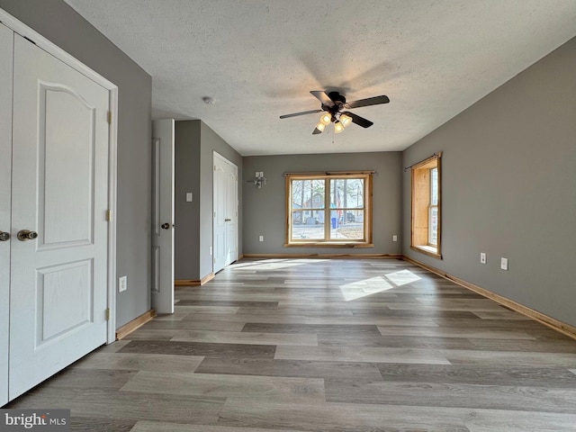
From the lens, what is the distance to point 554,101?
7.31ft

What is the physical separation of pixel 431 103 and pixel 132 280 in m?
3.83

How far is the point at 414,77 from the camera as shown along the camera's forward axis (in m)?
2.62

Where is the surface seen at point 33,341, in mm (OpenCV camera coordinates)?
(-1401, 692, 1449)

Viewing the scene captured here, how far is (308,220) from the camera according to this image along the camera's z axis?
20.3ft

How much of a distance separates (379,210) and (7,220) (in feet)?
18.8

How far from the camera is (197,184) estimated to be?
3752 mm

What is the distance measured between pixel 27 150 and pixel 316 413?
2.03 meters

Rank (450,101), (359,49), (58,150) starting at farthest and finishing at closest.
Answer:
1. (450,101)
2. (359,49)
3. (58,150)

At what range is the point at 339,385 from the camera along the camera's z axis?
1.49 m

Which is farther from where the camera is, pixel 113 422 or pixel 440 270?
pixel 440 270

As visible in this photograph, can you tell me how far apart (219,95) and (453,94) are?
107 inches

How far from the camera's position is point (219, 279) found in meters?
4.00

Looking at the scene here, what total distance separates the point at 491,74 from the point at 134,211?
3.62 m

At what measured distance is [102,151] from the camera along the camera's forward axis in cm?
192

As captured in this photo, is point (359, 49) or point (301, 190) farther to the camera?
point (301, 190)

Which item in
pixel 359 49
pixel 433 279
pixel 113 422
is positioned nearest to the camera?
pixel 113 422

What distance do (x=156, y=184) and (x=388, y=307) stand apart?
8.72 feet

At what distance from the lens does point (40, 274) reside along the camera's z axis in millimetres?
1500

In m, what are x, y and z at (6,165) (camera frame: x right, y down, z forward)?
(-1.41, -0.26, 1.32)

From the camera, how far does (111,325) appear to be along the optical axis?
6.54 ft

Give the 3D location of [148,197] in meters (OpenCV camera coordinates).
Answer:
(-1.31, -0.17, 2.48)

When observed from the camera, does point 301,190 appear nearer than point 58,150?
No
